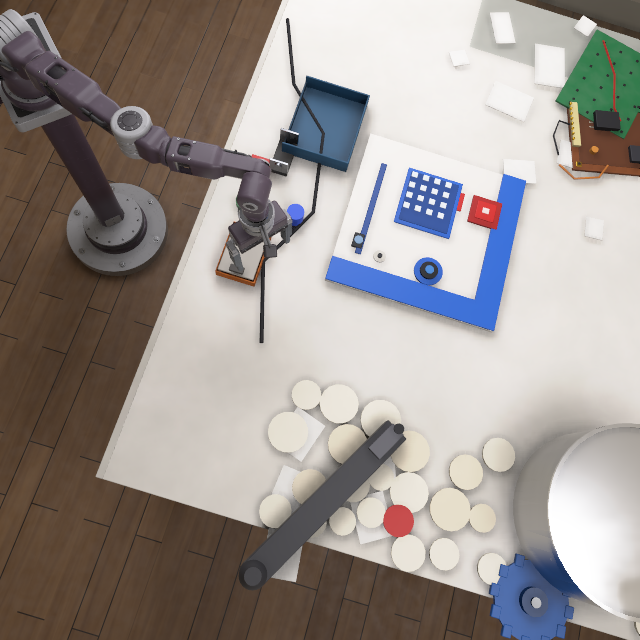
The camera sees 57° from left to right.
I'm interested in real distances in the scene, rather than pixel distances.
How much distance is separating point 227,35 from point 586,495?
2.257 meters

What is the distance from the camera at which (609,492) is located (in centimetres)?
122.6

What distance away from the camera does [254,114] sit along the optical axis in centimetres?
159.7

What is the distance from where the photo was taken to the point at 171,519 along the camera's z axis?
6.542 feet

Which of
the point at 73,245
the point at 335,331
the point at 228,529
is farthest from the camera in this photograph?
the point at 73,245

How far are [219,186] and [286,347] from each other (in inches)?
18.03

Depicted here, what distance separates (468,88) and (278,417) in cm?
106.8

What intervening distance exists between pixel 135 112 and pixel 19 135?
155.2 centimetres

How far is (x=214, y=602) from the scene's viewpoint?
1.938m

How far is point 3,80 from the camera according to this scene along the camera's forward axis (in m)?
1.208

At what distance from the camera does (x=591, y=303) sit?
1539mm

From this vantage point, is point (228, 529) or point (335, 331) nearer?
point (335, 331)

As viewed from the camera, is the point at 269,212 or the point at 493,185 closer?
the point at 269,212

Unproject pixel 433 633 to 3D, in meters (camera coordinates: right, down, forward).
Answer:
(0.377, 1.042, 1.974)

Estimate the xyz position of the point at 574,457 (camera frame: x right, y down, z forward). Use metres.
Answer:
(0.531, 0.287, 1.239)

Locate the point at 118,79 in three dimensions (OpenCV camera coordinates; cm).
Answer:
(-82.4, -98.3, 242.8)

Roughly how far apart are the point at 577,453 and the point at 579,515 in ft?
0.406

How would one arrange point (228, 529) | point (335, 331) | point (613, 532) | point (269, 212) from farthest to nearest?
point (228, 529) > point (335, 331) > point (613, 532) > point (269, 212)

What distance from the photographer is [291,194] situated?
60.77 inches

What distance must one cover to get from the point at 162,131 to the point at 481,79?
3.402ft

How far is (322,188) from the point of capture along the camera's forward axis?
1556 mm

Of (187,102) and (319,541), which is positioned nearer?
(319,541)

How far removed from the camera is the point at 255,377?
140.6cm
